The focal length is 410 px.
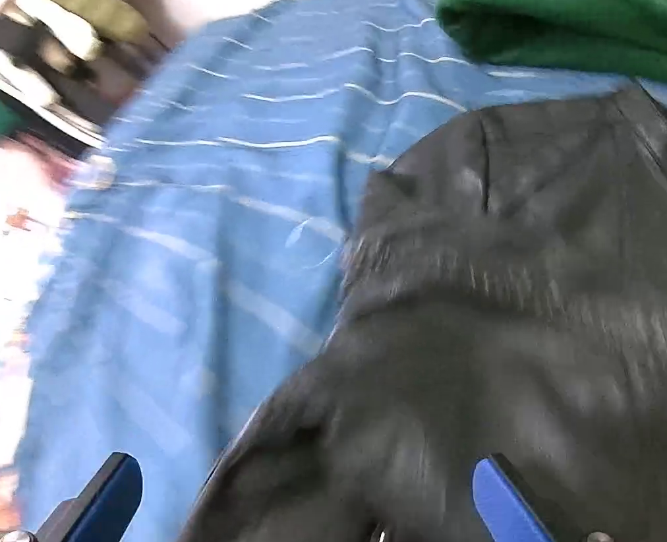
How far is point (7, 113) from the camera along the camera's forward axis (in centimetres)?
94.9

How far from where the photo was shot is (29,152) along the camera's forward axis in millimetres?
1105

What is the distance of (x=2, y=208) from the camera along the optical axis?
1.166 metres

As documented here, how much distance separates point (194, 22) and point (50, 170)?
895mm

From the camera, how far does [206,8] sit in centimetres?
140.8

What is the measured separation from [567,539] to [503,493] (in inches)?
0.96

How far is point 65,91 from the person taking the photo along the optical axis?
1.079m

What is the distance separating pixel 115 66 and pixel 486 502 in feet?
5.570

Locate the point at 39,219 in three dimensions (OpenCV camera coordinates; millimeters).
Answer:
(-1139, -248, 1298)

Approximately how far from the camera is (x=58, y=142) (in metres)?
1.159

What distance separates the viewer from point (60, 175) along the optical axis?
1.245 meters

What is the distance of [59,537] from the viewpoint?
0.183ft

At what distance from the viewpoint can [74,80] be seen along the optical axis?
109.9 cm

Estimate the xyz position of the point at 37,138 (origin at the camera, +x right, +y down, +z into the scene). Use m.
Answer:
(-1.002, -0.510, 1.094)

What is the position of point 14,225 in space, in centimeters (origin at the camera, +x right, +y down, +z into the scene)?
(-123.3, -23.2, 123.5)
